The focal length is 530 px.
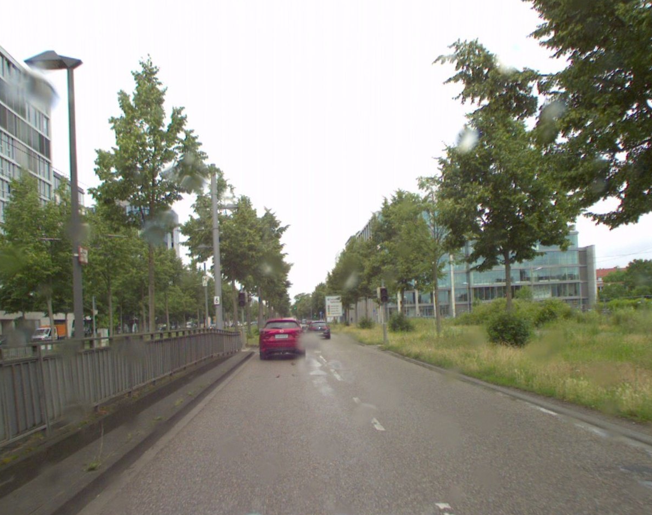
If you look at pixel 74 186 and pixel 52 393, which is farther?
pixel 74 186

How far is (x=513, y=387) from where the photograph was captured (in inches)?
429

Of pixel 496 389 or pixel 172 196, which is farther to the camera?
pixel 172 196

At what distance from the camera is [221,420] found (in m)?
7.86

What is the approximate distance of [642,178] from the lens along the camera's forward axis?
43.8ft

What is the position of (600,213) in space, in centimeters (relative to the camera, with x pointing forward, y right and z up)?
(1356, 652, 99)

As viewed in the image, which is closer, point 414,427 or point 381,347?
point 414,427

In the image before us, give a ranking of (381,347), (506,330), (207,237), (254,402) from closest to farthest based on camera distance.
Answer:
1. (254,402)
2. (506,330)
3. (381,347)
4. (207,237)

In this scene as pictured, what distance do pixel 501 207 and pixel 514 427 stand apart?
1462 cm

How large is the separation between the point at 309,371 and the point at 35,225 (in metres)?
21.5

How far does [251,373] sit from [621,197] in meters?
10.3

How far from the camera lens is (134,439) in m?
5.91

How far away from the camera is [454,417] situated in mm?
8044

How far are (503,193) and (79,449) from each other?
18.8 meters

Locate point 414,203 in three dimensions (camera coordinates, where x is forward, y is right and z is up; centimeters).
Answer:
(3099, 481, 290)

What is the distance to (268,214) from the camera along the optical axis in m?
32.5

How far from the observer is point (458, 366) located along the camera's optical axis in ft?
47.6

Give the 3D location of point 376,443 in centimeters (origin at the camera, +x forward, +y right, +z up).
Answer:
(638, 60, -227)

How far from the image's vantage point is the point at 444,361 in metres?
15.9

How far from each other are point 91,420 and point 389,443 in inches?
142

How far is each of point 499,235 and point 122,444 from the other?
62.9 feet

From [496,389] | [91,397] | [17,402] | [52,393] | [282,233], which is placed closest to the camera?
[17,402]

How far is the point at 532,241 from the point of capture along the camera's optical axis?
21.9 m
